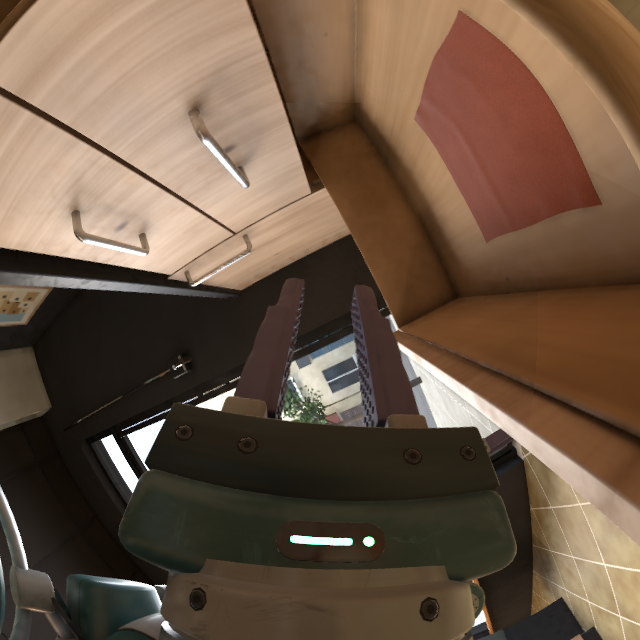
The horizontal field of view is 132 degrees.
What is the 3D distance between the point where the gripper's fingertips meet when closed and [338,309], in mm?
930

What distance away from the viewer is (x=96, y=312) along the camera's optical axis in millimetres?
1214

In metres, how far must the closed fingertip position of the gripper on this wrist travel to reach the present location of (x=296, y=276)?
0.955

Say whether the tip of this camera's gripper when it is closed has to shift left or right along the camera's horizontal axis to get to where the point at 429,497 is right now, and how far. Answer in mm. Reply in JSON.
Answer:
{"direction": "right", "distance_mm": 18}

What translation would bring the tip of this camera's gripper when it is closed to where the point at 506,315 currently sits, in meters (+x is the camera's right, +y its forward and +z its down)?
(0.184, 0.070, 0.011)

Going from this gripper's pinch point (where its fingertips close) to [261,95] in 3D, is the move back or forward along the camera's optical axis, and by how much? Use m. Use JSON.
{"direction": "forward", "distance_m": 0.059}

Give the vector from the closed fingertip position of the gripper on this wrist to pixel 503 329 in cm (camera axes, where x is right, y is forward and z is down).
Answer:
(15.8, 4.1, 2.4)

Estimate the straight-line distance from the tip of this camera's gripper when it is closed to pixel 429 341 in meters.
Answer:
0.198

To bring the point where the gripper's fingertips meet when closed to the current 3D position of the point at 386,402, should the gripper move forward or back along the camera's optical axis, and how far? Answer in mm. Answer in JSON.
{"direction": "back", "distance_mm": 84}

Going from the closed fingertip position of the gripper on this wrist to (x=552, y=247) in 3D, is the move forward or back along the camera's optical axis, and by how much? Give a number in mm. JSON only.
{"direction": "forward", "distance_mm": 26}

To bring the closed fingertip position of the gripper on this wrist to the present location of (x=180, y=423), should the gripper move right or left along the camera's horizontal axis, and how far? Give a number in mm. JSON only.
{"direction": "left", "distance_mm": 38}

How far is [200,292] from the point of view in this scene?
2.478 feet

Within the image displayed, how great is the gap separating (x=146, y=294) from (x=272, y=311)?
1.342 m

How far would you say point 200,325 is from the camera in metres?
1.151

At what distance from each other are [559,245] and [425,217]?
303 mm

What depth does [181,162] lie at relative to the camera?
0.270 meters

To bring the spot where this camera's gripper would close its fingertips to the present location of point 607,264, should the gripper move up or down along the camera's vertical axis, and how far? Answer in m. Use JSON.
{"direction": "up", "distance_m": 0.028}

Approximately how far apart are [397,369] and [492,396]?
0.286ft

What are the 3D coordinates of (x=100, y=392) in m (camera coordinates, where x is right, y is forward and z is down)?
(-1.292, 1.236, 0.427)

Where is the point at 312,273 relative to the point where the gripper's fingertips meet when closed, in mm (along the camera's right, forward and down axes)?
(-35, 931, -170)
